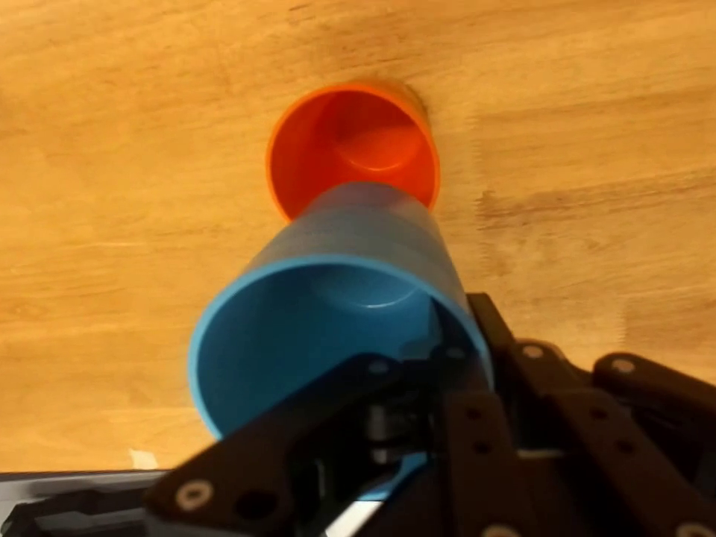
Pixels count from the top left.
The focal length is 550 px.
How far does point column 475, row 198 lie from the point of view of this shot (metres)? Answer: 0.323 m
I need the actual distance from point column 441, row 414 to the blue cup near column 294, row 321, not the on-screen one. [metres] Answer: 0.112 m
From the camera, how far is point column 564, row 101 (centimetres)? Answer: 28.8 cm
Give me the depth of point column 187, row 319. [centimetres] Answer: 41.0 cm
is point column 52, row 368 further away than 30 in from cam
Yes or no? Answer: no
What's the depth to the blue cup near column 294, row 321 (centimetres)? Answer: 20.2 cm
